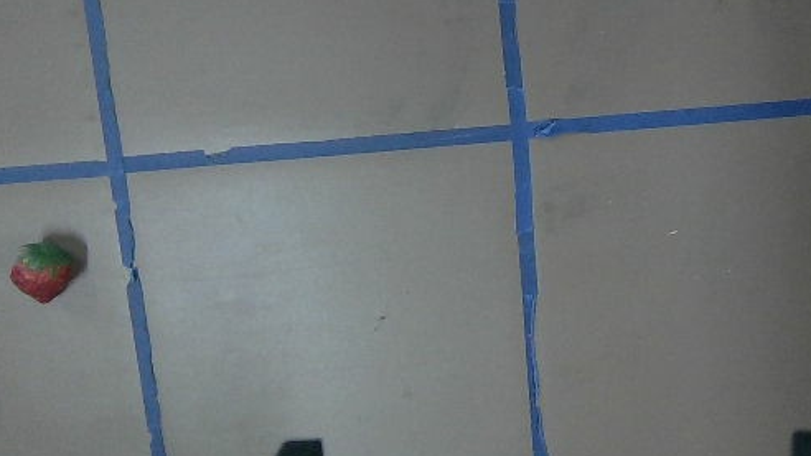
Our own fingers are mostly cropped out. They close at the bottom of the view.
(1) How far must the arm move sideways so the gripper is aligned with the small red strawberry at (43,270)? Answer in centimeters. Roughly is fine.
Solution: Left 28 cm
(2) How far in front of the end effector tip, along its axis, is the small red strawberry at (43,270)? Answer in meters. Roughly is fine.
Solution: 0.28 m
